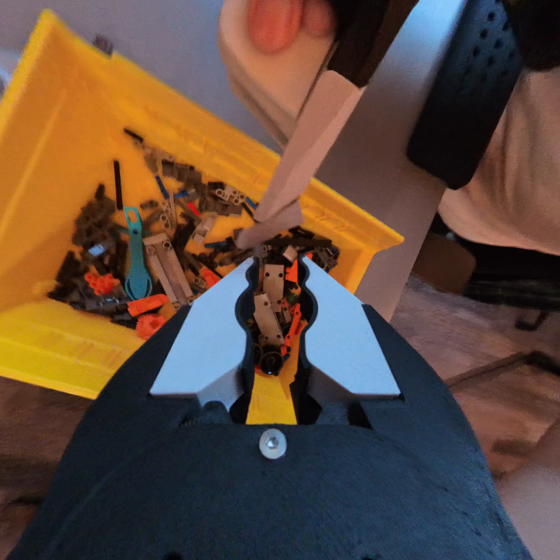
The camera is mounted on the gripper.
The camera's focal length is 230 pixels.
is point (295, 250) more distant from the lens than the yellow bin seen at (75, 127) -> Yep
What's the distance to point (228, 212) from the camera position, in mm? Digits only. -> 258
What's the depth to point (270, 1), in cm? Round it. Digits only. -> 8
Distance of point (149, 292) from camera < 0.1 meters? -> Nope
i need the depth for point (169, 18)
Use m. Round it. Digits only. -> 0.23
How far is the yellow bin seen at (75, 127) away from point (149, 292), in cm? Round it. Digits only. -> 15
